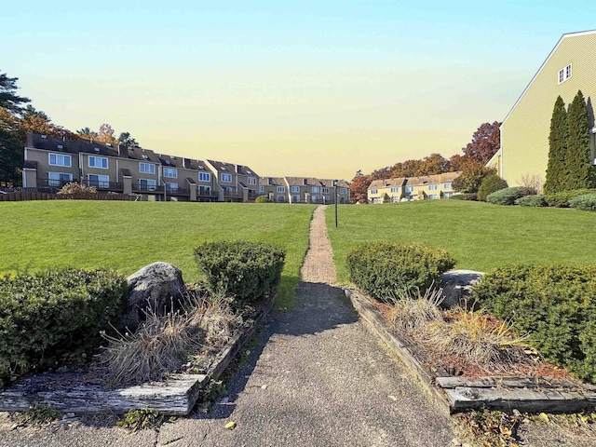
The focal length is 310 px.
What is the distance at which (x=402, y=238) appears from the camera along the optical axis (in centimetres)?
1128

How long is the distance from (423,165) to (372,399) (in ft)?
261

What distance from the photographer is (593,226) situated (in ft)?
39.8

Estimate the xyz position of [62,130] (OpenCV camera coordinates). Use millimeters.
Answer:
(-34243, -13494, 44906)

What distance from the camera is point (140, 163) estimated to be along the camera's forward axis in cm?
4169

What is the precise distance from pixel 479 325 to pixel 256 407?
282cm

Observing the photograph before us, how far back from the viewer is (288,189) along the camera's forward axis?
73750 millimetres

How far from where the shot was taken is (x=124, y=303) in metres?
4.02

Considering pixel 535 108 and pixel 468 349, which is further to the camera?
pixel 535 108

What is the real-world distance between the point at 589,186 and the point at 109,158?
46.6 m

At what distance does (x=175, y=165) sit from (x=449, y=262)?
4723 cm

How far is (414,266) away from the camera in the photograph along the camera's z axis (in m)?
4.96

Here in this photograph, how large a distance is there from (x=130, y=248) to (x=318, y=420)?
7907 mm

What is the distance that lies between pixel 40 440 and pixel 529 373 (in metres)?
4.50

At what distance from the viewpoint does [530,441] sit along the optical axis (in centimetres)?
247

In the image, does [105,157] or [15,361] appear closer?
[15,361]

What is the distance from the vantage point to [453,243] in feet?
33.4

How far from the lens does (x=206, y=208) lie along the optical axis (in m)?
19.6

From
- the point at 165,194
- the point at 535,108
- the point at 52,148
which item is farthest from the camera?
the point at 165,194

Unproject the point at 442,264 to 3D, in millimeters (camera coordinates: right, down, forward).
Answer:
(2425, 694, 5164)

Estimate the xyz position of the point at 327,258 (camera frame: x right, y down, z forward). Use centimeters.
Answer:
(85, 102, 898)

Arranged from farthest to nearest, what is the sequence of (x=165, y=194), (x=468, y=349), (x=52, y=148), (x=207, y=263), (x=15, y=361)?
(x=165, y=194) → (x=52, y=148) → (x=207, y=263) → (x=468, y=349) → (x=15, y=361)

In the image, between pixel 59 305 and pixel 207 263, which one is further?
pixel 207 263
